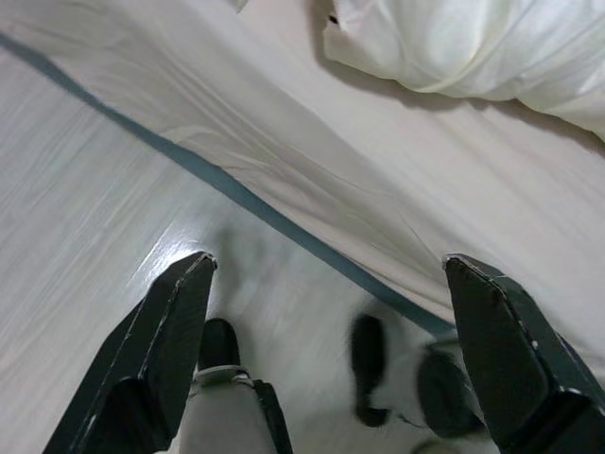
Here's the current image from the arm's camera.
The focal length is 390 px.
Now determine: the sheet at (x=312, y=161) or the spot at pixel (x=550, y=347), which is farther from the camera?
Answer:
The sheet at (x=312, y=161)
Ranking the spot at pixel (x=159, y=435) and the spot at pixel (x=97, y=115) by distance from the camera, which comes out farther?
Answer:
The spot at pixel (x=97, y=115)
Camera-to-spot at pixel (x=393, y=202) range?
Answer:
36.5 cm
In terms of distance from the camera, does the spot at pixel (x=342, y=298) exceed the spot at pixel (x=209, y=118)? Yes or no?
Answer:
Yes
